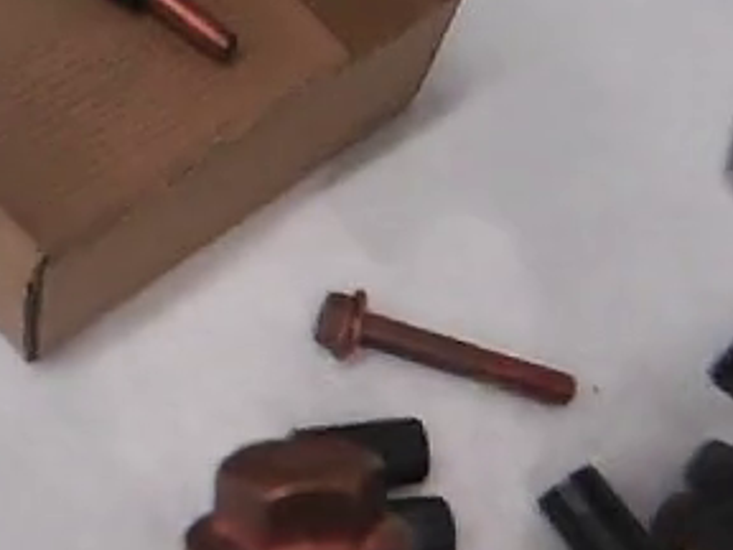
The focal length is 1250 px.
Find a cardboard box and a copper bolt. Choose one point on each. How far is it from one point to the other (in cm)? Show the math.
Cardboard box: at (39, 131), depth ≈ 33.6 cm
Copper bolt: at (349, 329), depth ≈ 31.6 cm
Offset in the image plane ≈ 9.8 cm
Depth offset = 33.6 - 31.6 = 2.0 cm
Distance = √(offset in the image plane² + depth offset²) = √(9.8² + 2.0²) = 10.0 cm
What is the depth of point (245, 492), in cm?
10.6
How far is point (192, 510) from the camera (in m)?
0.302
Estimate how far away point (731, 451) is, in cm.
31.4
